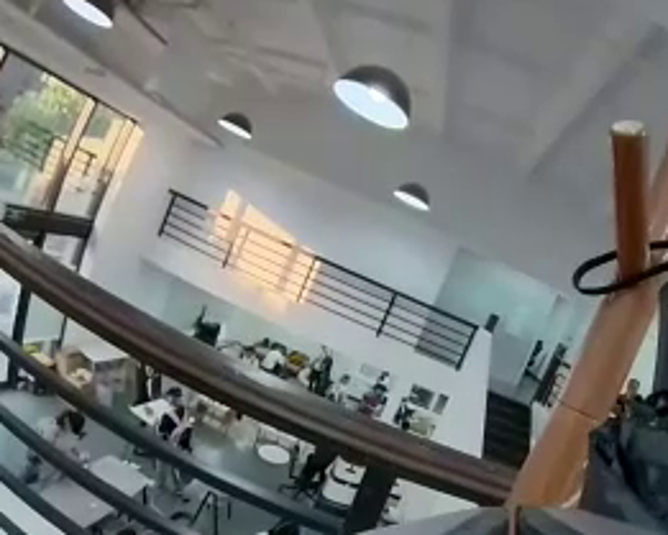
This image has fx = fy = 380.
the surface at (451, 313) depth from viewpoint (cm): 608
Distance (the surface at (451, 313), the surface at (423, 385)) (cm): 130
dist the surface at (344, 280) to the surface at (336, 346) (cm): 113
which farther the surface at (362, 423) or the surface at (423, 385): surface at (423, 385)
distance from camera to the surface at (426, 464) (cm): 65
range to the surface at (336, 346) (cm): 663
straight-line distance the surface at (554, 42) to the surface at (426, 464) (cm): 354
